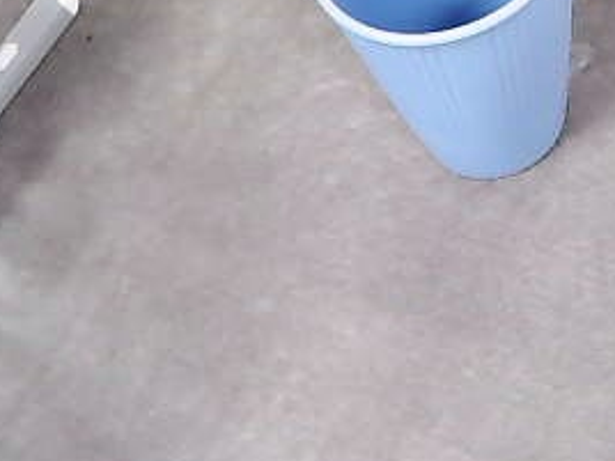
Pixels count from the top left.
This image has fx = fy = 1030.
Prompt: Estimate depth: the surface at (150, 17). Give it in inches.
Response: Approx. 19 inches

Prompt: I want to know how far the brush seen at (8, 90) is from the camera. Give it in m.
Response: Approx. 0.50 meters

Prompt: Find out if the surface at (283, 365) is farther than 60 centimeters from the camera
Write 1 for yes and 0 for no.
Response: 0

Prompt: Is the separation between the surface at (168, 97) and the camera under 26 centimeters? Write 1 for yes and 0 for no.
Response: 0

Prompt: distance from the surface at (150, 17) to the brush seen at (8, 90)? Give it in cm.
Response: Approx. 8 centimeters

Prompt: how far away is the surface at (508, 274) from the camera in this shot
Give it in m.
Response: Approx. 0.38 meters

